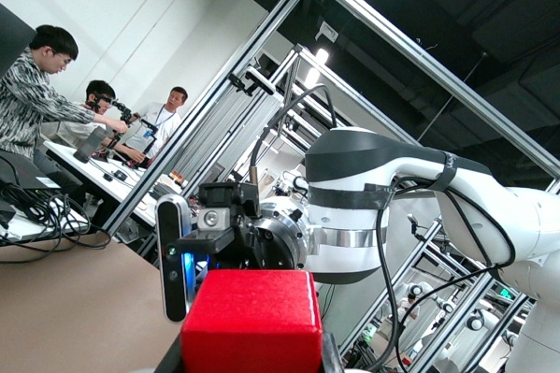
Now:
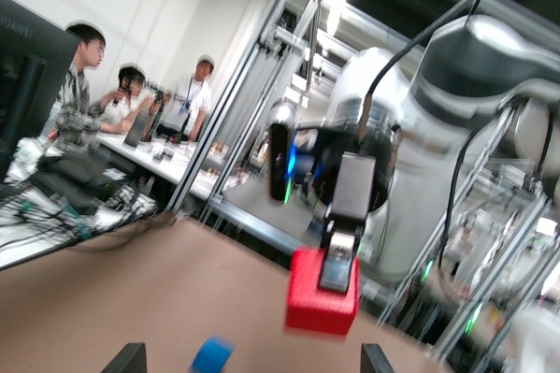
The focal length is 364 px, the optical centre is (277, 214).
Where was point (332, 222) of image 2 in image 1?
moved
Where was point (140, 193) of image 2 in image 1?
[71, 209]
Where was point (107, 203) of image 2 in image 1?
[27, 212]
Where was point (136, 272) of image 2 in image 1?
[38, 294]
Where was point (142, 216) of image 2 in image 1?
[71, 232]
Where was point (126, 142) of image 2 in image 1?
[78, 154]
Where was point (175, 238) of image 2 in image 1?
[101, 263]
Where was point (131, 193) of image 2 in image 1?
[60, 207]
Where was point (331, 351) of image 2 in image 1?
out of view
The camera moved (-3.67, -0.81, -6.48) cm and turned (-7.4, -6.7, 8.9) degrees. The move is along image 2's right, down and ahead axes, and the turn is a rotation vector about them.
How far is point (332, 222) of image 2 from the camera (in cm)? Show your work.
Same point in image 1: it moved, so can't triangulate
Depth ≈ 34.6 cm
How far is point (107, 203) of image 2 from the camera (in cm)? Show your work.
Same point in image 1: (27, 212)
Lens distortion: small
Without the rotation = (27, 212) rotated by (7.4, 6.7, -8.9) degrees = (84, 200)
Shift in x = 84 − 107 = -23 px
Pixels from centre = 84 − 277 = -193 px
Depth = (focal length × move right − pixels from centre × move ahead) / shift = (364 × (-3.67) − (-193) × (-6.48)) / (-23) = (-1335.88 − 1250.64) / (-23) = -2586.52 / (-23) = 112.5 cm
